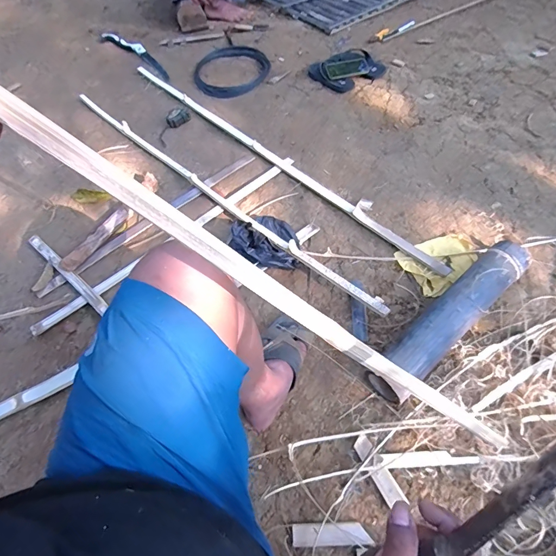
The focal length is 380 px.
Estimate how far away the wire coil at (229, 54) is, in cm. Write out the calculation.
Opposite edges: (193, 80), (270, 63)
True size ≈ 33.3 cm
Size in the image = √((270 - 193)² + (80 - 63)²) = 79 px
Depth = focal length × true size / size in the image = 380 × 33.3 / 79 = 160.2 cm
